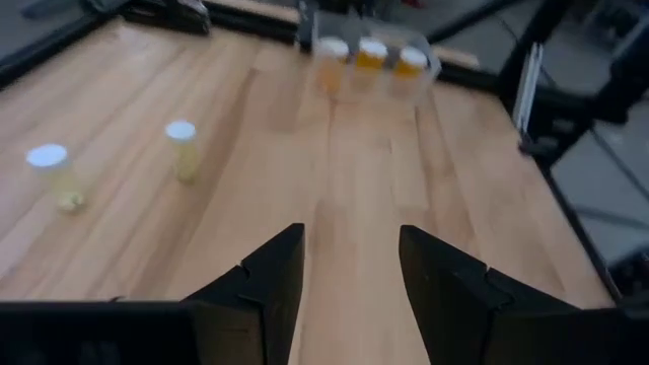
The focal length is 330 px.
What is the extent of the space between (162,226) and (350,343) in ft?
0.647

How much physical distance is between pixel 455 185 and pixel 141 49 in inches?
20.05

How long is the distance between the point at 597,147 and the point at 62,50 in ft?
10.836

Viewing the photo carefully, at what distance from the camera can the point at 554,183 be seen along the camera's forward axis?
1.616 ft

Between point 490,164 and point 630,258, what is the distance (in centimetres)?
19.6

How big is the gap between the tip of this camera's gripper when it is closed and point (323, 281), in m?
0.203

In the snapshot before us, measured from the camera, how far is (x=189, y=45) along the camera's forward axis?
1.781ft

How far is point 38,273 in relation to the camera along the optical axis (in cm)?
25.2

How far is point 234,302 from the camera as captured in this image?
5.9 cm

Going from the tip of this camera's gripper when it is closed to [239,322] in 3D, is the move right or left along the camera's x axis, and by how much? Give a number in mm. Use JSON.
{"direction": "left", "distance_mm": 23}

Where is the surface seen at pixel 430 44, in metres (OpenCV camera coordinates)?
(0.191, -0.260, 0.599)

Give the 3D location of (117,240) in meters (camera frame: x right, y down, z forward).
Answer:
(-0.183, 0.048, 0.284)

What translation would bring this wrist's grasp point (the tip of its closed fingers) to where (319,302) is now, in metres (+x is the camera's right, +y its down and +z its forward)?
(-0.016, 0.082, 0.176)

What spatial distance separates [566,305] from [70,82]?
535 mm

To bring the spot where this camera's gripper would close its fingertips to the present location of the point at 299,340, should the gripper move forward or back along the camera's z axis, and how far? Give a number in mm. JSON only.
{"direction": "forward", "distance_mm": 151}

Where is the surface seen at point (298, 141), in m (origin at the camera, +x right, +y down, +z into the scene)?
(-0.036, -0.058, 0.430)

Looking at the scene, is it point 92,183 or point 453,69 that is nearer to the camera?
point 92,183

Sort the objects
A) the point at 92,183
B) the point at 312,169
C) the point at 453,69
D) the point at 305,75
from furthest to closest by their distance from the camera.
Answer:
the point at 453,69 > the point at 305,75 > the point at 312,169 > the point at 92,183

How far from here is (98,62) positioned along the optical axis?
0.457 meters

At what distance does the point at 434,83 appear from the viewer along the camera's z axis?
0.643 m

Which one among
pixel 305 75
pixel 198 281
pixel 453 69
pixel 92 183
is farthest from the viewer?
pixel 453 69

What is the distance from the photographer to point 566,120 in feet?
2.252

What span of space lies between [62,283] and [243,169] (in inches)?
7.49

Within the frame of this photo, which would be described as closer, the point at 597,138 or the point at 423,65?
the point at 423,65

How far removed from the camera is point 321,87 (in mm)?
510

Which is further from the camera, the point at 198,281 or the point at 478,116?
the point at 478,116

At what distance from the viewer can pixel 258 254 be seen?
81mm
